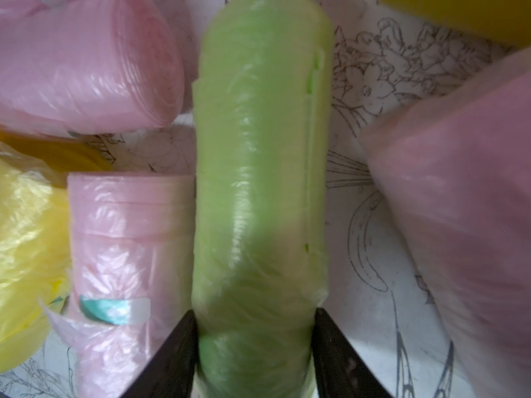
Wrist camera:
Query: If a cloth is pulled across the picture starting from the left edge, which gets covered first: the pink roll at (131, 210) or the green roll at (264, 83)?
A) the green roll
B) the pink roll
Result: B
Query: Which side edge, left or right, would the yellow roll at (9, 202) leave the frame through if it took the shortest horizontal path out?
A) left
B) right
Result: A
Query: When passing the green roll at (264, 83) over to the pink roll at (131, 210), does the object travel leftward in the photo?
A) no
B) yes
Result: B
Query: Moving your eyes upward from the bottom of the picture, which do you hit first: the yellow roll at (9, 202) or the green roll at (264, 83)?
A) the yellow roll
B) the green roll
Result: A
Query: If this photo were flipped top to bottom, which half would the yellow roll at (9, 202) appear in, left or right?
A) left
B) right
Result: A
